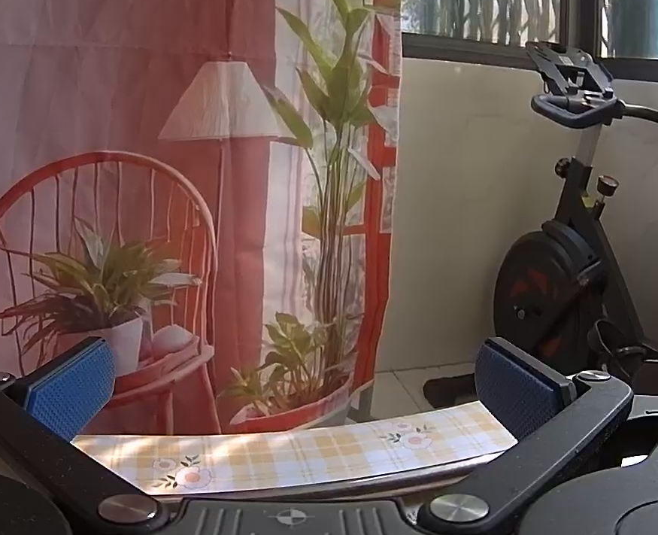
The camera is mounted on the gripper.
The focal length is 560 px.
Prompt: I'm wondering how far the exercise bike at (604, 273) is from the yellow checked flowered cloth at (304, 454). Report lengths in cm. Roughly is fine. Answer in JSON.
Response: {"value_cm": 94}

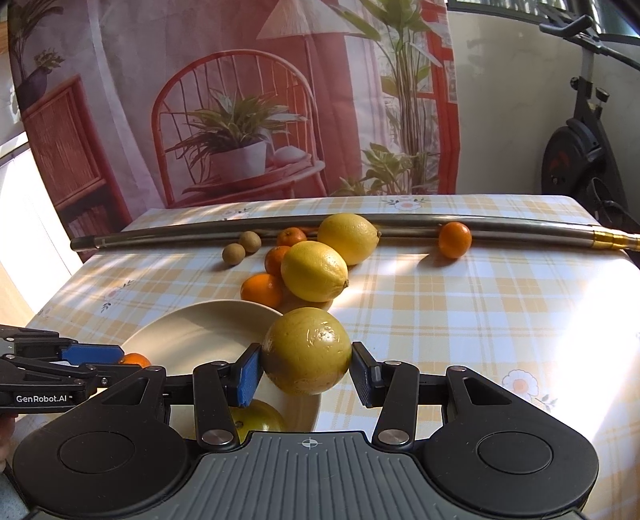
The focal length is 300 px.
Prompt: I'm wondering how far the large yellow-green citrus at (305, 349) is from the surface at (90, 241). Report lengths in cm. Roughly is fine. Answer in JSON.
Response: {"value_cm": 61}

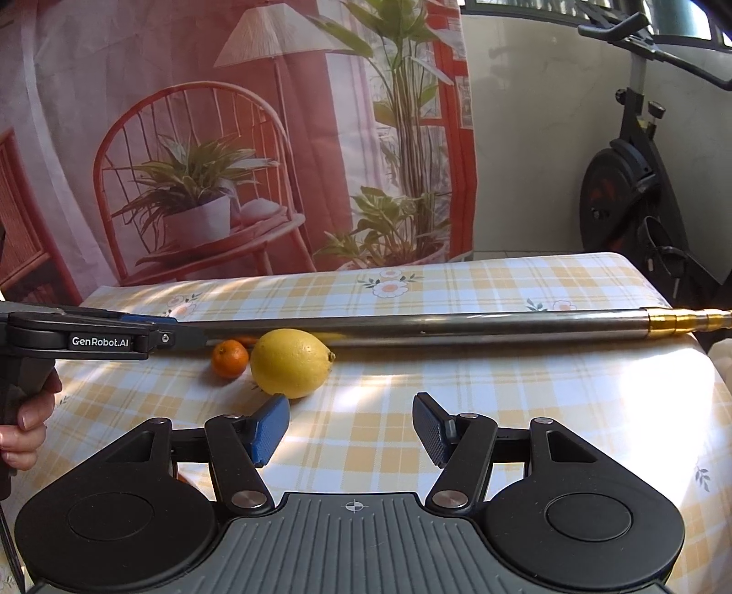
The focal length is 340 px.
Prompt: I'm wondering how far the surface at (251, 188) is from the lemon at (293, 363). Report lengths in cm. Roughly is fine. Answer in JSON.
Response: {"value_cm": 51}

